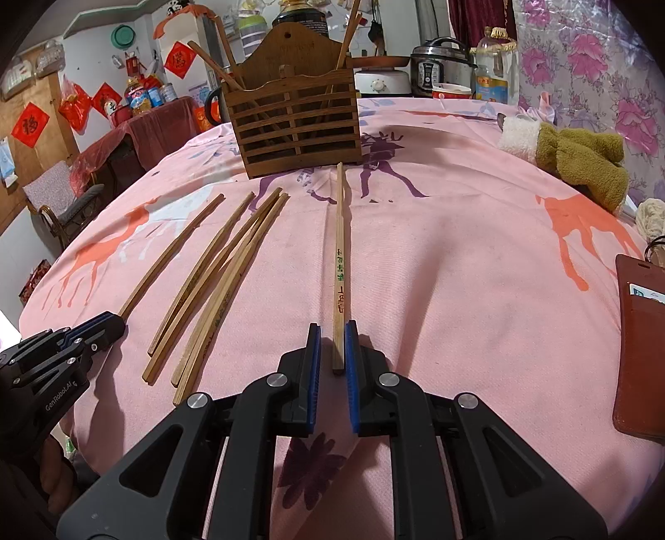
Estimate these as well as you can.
Camera-to-pixel (x=501, y=97) range? (Unit: millimeters)
501 mm.

Is pixel (x=145, y=118) in front of pixel (x=431, y=131), as seen from the camera? True or false?
False.

Depth estimate for pixel (x=282, y=332), please. (Unit: millimeters)
132 mm.

For this image, determine the depth of pixel (x=278, y=246). (Unit: millimeters)
189 mm.

Is pixel (x=499, y=393) set back farther from the camera than pixel (x=514, y=234)? True or false?
False.

How far are pixel (x=431, y=131) and pixel (x=145, y=118) from each other? (Unit: millimeters)
1871 mm.

how far is pixel (x=499, y=393) from pixel (x=278, y=246) in real life
(Unit: millimeters)
171 mm.

